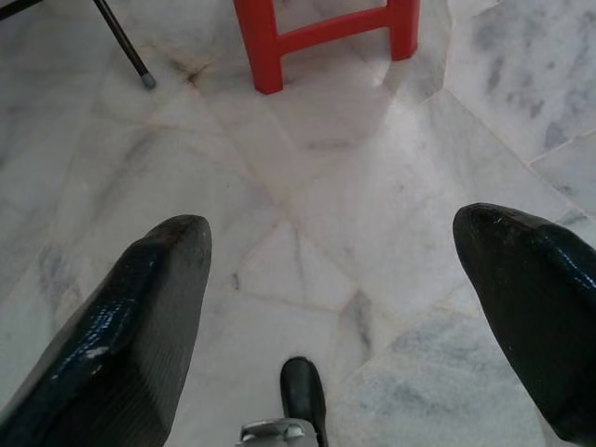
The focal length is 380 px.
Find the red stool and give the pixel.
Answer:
(317,32)

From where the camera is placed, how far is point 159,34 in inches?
35.85

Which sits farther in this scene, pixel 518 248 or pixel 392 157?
pixel 392 157

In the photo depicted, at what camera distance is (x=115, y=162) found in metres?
0.865

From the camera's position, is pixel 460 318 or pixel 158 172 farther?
pixel 158 172

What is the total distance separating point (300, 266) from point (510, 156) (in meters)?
0.450

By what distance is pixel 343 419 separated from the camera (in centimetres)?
62.7

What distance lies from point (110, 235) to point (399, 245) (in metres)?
0.608

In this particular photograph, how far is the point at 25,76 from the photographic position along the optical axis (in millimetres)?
948

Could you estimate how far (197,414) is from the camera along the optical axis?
672 millimetres

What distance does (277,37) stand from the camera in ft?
2.489

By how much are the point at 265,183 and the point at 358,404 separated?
442 millimetres

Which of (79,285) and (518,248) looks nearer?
(518,248)

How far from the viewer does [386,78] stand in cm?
79.8

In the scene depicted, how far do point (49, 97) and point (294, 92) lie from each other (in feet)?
1.977

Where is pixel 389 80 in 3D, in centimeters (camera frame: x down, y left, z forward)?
(-28.7, -20.0, 79.6)

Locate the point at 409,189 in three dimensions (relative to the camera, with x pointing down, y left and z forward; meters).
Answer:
(-0.052, -0.216, 0.716)

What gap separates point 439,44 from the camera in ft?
2.621
